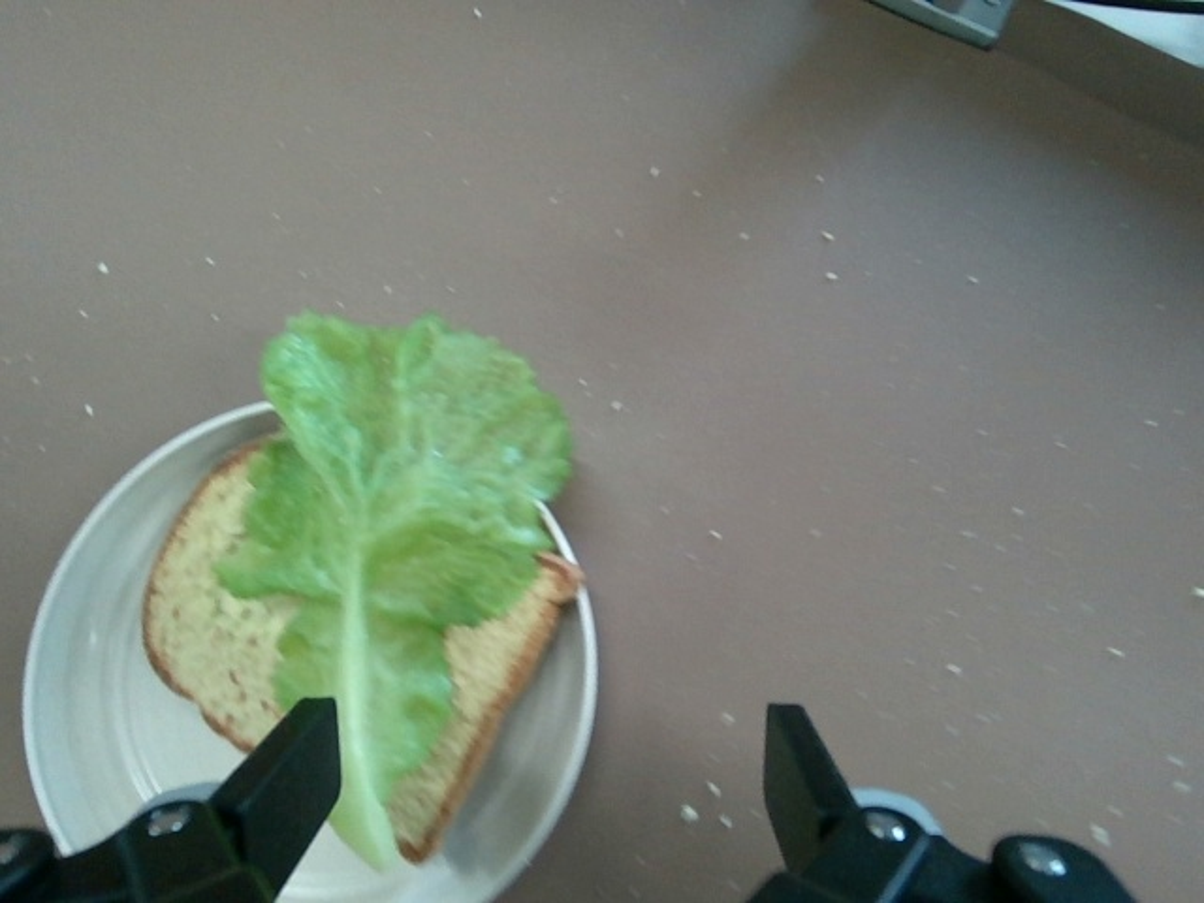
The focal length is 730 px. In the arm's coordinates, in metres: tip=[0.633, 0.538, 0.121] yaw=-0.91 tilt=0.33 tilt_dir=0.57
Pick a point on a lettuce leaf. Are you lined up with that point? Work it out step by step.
Lettuce leaf: at (390, 516)
Where the gripper would land: (566, 677)
Gap right in the image ≈ -0.058 m
Gap up in the image ≈ 0.056 m
Image right, in the arm's axes = (cos(yaw), sin(yaw)) = (cos(-0.91), sin(-0.91)) = (0.614, -0.790)
Image up, in the arm's axes = (-sin(yaw), cos(yaw)) = (0.790, 0.614)
Move = gap right · image right + gap up · image up = -0.058 · (0.614, -0.790) + 0.056 · (0.790, 0.614) = (0.009, 0.080) m
Goal = tip + move = (0.633, 0.538) + (0.009, 0.080) = (0.642, 0.618) m
Length of the move = √(0.009² + 0.080²) = 0.081 m
Lined up (within 0.02 m)? 0.081 ≥ 0.02, so no
